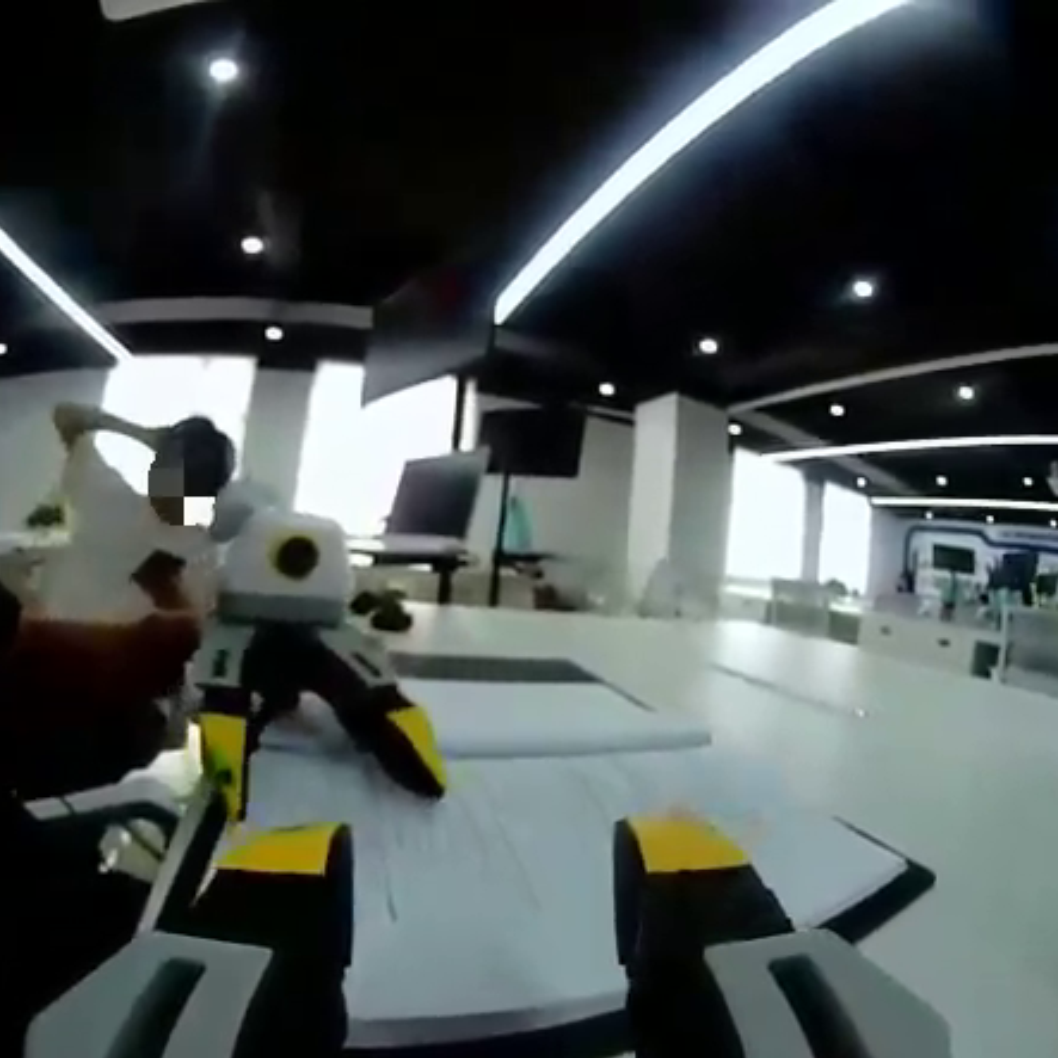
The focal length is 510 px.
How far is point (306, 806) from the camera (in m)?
0.212
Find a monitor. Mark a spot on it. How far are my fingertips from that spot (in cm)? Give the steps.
Where the fingertips would meet: at (524, 794), depth: about 12.8 cm
Monitor: at (536, 443), depth: about 229.4 cm
Ahead = object depth - fingertip depth = 229.4 - 12.8 = 216.6 cm
Right of the fingertips: about 23.9 cm
Down from the fingertips: about -73.7 cm
Total distance = sqrt(ahead^2 + right^2 + down^2) = sqrt(216.6^2 + 23.9^2 + (-73.7)^2) = 230.0 cm
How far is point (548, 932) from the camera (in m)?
0.145
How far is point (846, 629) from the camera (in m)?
2.488
